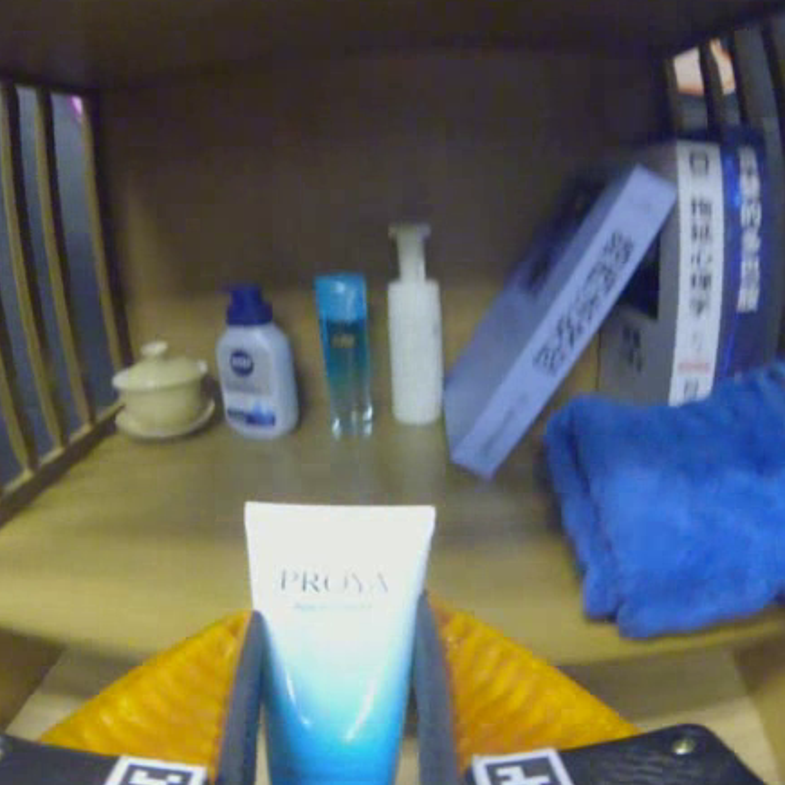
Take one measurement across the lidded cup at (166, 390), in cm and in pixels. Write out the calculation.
Real span ≈ 7.9 cm
Edges: (118, 393), (210, 389)
Apparent span = √((210 - 118)² + (393 - 389)²) = 92 px
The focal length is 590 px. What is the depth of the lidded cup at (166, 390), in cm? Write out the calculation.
Distance from the camera = focal length × real span / apparent span = 590 × 7.9 / 92 = 50.7 cm
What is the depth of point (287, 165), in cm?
49.0
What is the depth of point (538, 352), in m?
0.356
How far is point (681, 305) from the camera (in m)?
0.330
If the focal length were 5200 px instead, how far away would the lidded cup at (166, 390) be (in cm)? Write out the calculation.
Distance from the camera = focal length × real span / apparent span = 5200 × 7.9 / 92 = 446.5 cm
